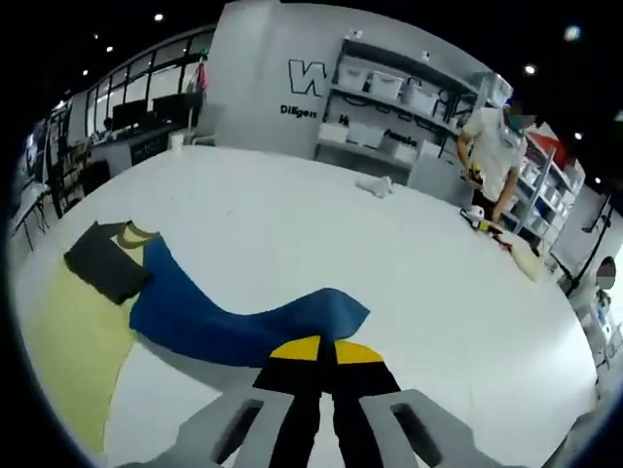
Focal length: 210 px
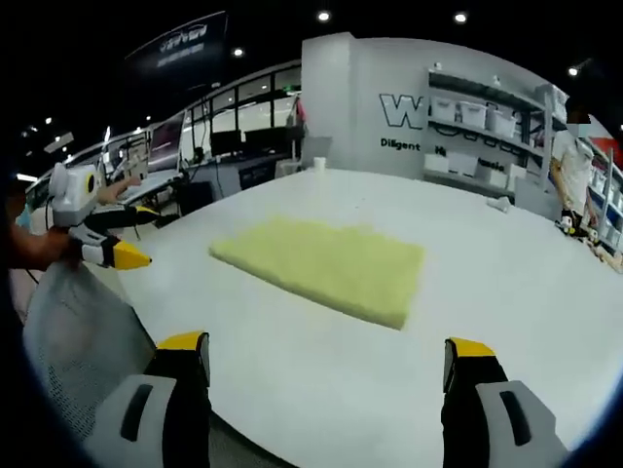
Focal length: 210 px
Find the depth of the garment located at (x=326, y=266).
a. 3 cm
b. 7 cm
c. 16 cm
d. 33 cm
d
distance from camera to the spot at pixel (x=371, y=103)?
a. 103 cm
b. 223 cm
b
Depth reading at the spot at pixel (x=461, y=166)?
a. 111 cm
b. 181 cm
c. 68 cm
b
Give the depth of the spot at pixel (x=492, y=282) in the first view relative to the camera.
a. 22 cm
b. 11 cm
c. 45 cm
c
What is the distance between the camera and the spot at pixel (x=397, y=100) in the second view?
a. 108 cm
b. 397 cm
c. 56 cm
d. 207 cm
d
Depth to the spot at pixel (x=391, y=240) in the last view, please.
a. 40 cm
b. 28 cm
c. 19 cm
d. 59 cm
a
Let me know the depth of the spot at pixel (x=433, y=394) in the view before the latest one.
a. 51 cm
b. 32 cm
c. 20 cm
c
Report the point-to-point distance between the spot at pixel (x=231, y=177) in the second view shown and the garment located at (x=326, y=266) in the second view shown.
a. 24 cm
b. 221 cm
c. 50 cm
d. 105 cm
b
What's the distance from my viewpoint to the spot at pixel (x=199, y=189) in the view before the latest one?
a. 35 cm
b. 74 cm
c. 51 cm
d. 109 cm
c
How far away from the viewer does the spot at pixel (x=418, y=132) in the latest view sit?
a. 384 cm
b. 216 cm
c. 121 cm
b
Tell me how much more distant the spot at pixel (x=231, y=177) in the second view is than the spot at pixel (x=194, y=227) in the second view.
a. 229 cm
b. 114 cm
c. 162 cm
c
